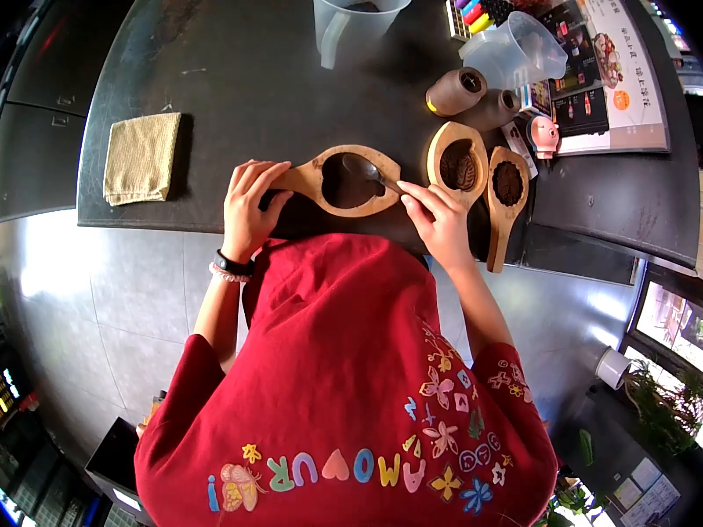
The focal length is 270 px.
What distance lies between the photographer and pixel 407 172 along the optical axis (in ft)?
1.257

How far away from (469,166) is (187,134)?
0.444 metres

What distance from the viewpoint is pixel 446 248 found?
1.068 ft

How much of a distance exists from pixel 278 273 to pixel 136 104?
1.305 feet

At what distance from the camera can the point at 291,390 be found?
183 mm

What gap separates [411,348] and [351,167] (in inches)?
9.59

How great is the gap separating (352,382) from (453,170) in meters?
0.342

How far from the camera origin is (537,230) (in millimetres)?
435

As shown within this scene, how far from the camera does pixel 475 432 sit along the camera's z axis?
0.587 ft

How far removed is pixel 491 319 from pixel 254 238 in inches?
13.44

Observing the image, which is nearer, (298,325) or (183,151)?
(298,325)

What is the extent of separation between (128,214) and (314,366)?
1.321ft

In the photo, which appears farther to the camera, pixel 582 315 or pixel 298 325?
pixel 582 315

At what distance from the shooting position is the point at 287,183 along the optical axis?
341 mm

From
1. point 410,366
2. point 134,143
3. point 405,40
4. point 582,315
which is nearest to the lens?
point 410,366

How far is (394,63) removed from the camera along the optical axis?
344 millimetres

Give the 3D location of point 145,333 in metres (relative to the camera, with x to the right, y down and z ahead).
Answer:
(-1.266, 0.423, 1.257)

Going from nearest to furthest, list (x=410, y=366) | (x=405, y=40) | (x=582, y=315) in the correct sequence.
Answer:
(x=410, y=366) → (x=405, y=40) → (x=582, y=315)

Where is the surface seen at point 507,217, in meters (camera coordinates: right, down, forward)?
(0.263, -0.079, 0.397)

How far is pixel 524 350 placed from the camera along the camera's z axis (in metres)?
1.603

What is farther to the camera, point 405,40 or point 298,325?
point 405,40

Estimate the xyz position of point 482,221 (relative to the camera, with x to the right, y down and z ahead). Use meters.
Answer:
(0.232, -0.076, 0.435)

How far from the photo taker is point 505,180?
0.381 meters
